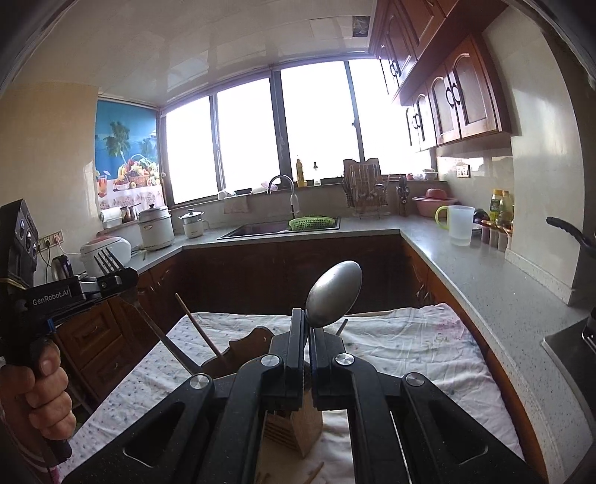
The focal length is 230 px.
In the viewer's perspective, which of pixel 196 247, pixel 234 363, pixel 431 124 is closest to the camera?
pixel 234 363

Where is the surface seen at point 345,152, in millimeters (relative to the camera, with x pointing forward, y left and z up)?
(1626, -329, 794)

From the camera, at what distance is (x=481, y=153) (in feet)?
2.846

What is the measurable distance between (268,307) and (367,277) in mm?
620

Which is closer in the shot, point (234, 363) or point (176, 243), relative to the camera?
point (234, 363)

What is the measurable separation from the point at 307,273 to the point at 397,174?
1080mm

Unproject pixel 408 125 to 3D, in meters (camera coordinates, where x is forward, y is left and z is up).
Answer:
(1.335, -0.762, 0.933)

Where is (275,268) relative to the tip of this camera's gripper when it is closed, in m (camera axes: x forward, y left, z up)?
(1.164, 0.152, -0.039)

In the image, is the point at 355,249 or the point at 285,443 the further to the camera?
the point at 355,249

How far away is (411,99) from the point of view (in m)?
1.128

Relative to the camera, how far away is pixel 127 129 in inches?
52.00

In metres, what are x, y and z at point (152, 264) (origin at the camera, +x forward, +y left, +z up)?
(1.090, 0.840, -0.052)

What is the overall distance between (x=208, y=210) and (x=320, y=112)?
122.0 cm

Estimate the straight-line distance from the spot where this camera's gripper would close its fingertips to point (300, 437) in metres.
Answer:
0.183

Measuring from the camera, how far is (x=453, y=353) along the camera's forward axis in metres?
0.339

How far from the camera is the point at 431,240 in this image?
846 mm

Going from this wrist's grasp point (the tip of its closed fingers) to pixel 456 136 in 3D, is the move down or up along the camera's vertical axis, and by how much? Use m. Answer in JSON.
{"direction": "up", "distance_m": 0.549}

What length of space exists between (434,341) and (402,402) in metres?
0.420

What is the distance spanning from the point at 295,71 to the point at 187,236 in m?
1.596

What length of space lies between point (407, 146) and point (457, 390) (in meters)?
1.688

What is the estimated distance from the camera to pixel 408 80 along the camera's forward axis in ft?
2.928

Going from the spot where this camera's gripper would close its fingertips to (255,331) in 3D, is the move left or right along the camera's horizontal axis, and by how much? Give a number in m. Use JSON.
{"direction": "left", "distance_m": 0.055}

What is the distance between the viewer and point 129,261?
110.5 centimetres

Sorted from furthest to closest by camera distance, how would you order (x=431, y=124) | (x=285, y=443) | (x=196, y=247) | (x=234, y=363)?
(x=196, y=247), (x=431, y=124), (x=234, y=363), (x=285, y=443)

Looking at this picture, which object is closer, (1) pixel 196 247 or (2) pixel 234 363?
(2) pixel 234 363

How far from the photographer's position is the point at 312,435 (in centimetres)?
22.6

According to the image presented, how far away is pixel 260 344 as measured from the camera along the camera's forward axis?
0.251 meters
